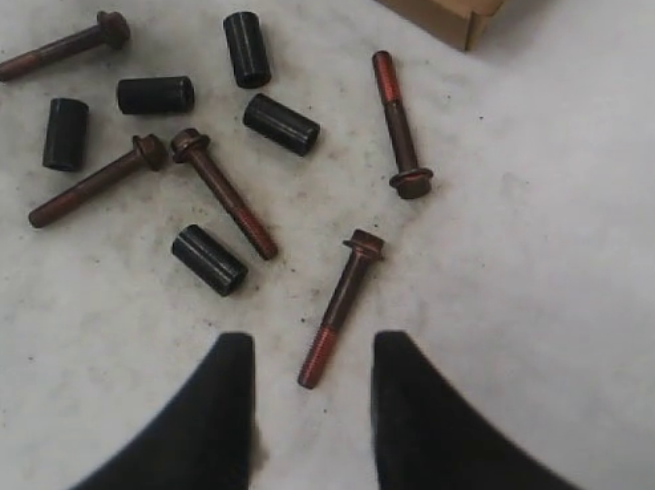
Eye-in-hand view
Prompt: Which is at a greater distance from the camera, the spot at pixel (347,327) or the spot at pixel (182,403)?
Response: the spot at pixel (347,327)

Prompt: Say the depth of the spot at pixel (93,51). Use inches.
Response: 13.1 inches

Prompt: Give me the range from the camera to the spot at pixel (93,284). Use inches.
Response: 12.5 inches

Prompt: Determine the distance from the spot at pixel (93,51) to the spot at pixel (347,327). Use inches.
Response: 7.6 inches

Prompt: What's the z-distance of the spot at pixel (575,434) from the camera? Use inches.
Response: 11.4 inches

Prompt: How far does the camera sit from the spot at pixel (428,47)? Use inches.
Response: 12.4 inches

